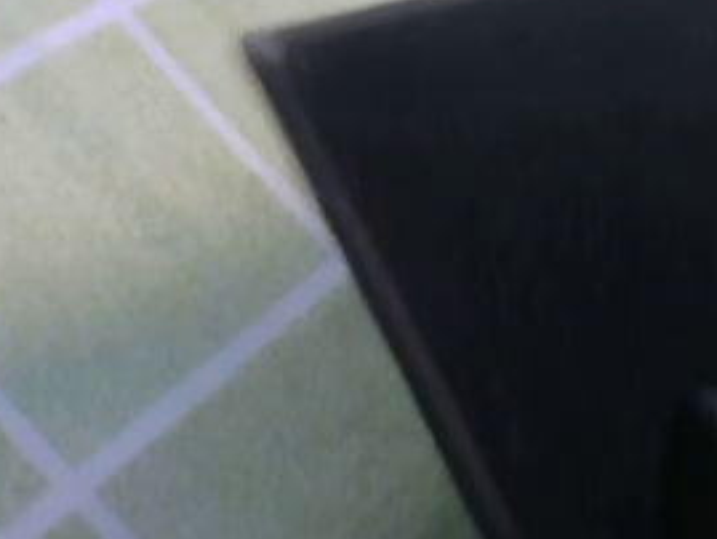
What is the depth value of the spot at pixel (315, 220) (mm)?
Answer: 180 mm
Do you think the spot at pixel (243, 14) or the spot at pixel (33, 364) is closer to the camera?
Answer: the spot at pixel (33, 364)
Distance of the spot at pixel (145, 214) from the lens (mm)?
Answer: 167 mm
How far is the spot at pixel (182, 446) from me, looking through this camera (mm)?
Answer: 155 mm
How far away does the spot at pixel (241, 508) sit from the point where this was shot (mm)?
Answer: 154 mm
